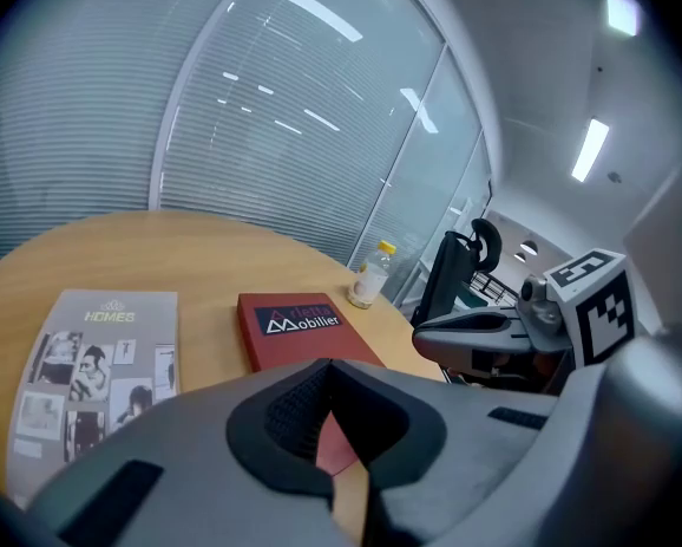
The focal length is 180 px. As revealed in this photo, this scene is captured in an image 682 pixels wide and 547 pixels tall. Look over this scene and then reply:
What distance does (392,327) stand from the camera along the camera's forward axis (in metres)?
0.419

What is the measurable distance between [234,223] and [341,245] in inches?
26.13

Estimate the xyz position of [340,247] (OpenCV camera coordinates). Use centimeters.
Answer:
(-0.3, -16.5, 111.8)

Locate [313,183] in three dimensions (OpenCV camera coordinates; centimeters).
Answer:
(-12.6, -42.0, 77.4)

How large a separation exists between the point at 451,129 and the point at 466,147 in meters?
0.434

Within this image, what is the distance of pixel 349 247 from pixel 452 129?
1309 mm

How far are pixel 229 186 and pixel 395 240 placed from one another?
1227 millimetres

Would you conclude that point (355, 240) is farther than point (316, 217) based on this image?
Yes

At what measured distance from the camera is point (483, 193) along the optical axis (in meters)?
2.245

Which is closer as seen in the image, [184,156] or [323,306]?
[323,306]

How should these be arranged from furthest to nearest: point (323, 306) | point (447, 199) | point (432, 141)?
point (447, 199) → point (432, 141) → point (323, 306)

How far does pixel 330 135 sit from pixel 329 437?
0.951m

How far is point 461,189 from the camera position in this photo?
170.4 centimetres

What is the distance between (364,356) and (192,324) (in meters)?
0.250

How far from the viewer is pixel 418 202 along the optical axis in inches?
52.29

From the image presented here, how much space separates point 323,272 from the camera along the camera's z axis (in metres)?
0.533

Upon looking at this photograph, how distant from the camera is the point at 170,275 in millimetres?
242

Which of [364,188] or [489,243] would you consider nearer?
[489,243]

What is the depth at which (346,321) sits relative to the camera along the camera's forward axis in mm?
301

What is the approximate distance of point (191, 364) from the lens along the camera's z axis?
0.502ft

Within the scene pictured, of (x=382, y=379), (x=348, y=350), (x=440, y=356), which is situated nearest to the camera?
(x=382, y=379)

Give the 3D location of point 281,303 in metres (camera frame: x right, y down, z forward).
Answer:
(-0.094, 0.047, 0.270)

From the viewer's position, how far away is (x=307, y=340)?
22.9cm
